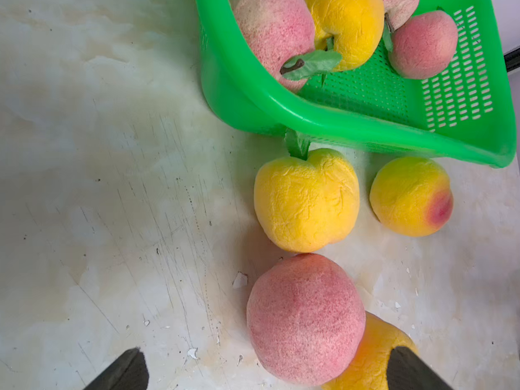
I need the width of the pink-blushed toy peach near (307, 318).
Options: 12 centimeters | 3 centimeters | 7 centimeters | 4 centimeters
7 centimeters

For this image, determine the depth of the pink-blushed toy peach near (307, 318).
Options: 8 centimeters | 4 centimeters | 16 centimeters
16 centimeters

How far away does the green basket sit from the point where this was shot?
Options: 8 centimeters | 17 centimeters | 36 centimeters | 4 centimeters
36 centimeters

